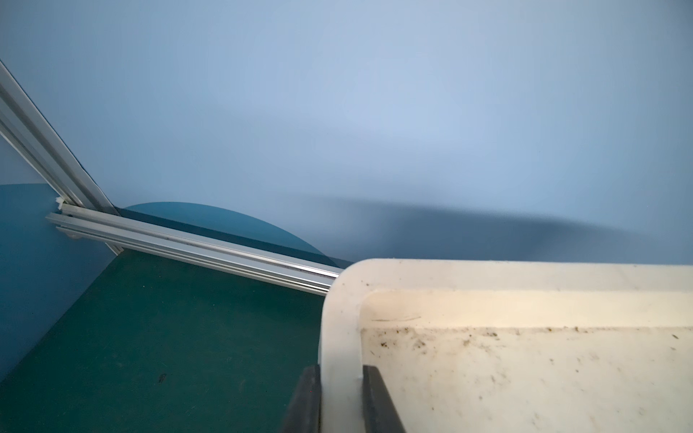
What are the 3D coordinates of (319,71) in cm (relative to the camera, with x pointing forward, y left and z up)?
(19.9, 1.9, 12.3)

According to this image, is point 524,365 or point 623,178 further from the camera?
point 623,178

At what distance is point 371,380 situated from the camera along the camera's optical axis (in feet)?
0.256

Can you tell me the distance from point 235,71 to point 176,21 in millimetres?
51

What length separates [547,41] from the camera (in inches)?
6.21

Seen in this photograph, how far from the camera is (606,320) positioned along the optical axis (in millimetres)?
130

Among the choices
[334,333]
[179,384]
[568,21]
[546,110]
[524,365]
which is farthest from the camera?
[179,384]

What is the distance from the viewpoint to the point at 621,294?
0.115m

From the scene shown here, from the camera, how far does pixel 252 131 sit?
0.825ft

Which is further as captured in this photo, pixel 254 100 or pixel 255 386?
pixel 255 386

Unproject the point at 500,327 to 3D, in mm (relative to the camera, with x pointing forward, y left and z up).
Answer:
(130, -84, -48)

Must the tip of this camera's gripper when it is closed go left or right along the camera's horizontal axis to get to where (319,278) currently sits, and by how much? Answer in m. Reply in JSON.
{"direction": "left", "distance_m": 0.031}

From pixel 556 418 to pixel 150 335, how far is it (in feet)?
1.410

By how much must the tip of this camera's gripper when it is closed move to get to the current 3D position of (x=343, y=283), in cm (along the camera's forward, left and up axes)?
(1.0, 0.0, 2.9)

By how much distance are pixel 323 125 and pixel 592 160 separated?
231 mm

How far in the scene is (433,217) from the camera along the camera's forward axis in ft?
0.915

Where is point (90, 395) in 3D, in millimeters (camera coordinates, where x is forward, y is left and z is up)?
(289, 303, -184)

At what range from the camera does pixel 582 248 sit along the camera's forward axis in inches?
10.47

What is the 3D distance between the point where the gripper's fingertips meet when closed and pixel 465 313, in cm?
6.6

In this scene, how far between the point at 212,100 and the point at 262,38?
8.2 centimetres

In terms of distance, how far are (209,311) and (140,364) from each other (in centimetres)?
9.3

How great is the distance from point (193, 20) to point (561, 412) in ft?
1.096

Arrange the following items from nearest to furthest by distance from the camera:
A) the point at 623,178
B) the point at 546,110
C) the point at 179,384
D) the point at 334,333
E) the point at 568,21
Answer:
the point at 334,333 < the point at 568,21 < the point at 546,110 < the point at 623,178 < the point at 179,384

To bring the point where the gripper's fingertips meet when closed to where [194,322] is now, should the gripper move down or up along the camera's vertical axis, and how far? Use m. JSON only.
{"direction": "down", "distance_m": 0.072}

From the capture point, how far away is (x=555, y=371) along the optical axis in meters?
0.121

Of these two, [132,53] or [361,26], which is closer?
[361,26]

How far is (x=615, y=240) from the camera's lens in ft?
0.818
